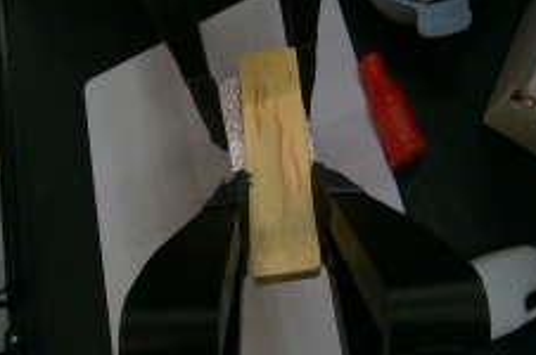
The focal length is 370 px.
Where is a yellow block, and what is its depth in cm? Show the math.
Location: (281, 204)
Opposite edges: (247, 166), (309, 162)
Apparent size = √((309 - 247)² + (166 - 162)²) = 62 px
Real size ≈ 2.3 cm
Distance = focal length × real size / apparent size = 370 × 2.3 / 62 = 13.7 cm
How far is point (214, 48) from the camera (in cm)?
35.9
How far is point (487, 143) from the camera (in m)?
0.29
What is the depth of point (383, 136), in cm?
29.4
